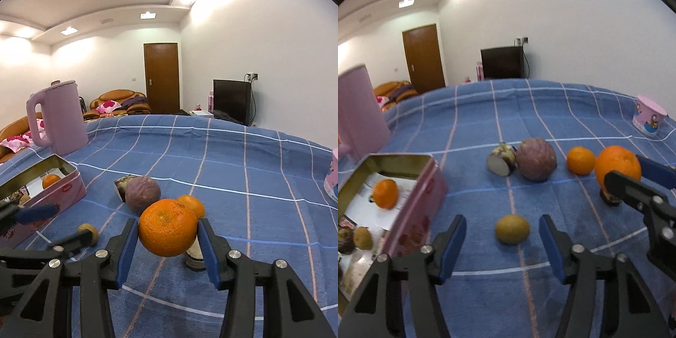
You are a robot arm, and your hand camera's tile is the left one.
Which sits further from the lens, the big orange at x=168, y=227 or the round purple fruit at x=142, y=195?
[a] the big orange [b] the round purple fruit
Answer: [b] the round purple fruit
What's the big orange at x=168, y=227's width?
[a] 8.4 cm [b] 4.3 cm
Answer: [b] 4.3 cm
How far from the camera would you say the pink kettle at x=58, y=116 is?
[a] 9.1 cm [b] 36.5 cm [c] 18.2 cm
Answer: [b] 36.5 cm
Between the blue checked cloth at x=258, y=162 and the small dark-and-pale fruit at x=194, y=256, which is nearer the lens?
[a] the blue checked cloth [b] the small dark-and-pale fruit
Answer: [b] the small dark-and-pale fruit
